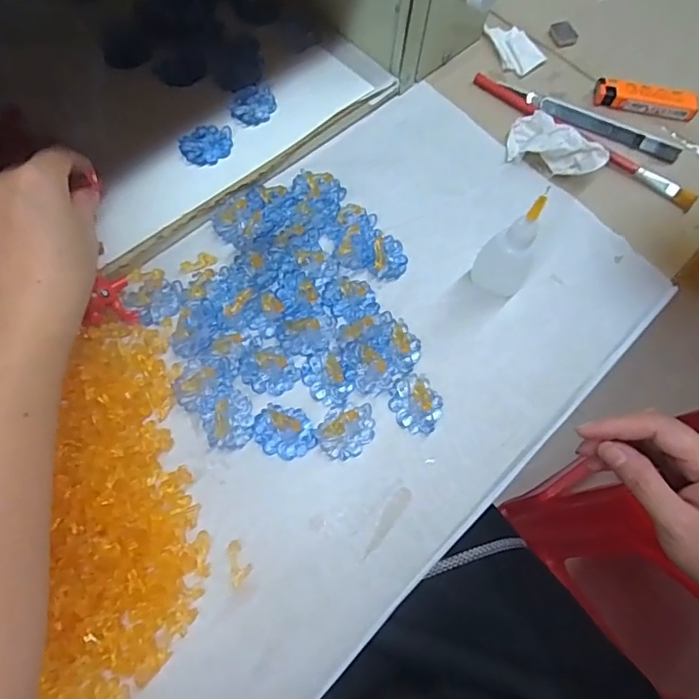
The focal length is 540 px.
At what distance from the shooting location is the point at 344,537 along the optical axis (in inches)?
11.99

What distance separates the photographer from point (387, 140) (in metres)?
0.431

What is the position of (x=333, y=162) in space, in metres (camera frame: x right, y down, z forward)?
(-0.012, -0.143, 0.416)

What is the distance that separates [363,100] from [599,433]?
11.58 inches

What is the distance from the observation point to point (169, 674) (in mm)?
270

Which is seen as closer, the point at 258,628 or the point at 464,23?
the point at 258,628

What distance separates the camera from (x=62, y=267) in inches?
10.65

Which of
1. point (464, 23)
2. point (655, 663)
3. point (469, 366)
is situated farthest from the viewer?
point (655, 663)

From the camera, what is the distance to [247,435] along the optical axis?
1.057 feet

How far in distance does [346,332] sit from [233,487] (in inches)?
4.63

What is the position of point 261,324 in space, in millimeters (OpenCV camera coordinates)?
(-58, -16, 351)

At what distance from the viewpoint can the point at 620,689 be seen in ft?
1.169

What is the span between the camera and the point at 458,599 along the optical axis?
1.310 ft

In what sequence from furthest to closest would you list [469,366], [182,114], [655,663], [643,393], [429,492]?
[643,393], [655,663], [182,114], [469,366], [429,492]

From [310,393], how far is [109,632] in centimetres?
16.6

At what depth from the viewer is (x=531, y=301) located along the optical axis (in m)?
0.377

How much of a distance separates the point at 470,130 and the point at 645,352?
3.731 feet

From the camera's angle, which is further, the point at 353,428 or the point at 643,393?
the point at 643,393

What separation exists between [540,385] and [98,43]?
0.404 metres

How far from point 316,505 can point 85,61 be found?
358mm

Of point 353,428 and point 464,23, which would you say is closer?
point 353,428

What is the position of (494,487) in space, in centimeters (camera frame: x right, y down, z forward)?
(8.5, 8.1, 31.6)

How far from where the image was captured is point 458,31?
45.1 centimetres
